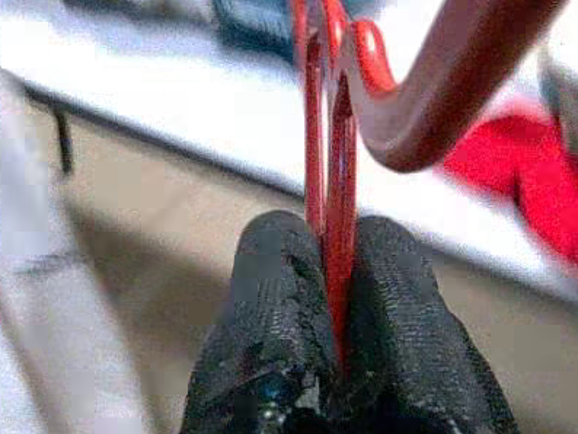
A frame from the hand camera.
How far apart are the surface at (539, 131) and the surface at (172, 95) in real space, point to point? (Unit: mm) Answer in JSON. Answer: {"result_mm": 227}
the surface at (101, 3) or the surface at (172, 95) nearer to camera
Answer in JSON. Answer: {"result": "surface at (172, 95)"}
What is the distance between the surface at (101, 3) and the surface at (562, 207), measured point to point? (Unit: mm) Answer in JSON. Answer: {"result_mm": 374}
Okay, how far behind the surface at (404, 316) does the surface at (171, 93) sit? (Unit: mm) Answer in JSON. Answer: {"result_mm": 312}
